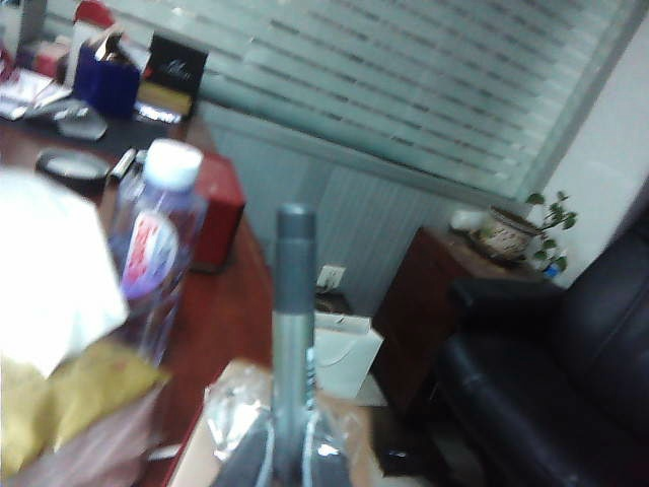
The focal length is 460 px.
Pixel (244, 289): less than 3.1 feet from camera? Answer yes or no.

Yes

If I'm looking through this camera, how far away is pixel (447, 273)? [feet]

4.6 feet

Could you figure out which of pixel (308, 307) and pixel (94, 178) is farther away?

Pixel (94, 178)

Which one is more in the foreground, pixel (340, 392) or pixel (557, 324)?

Pixel (557, 324)

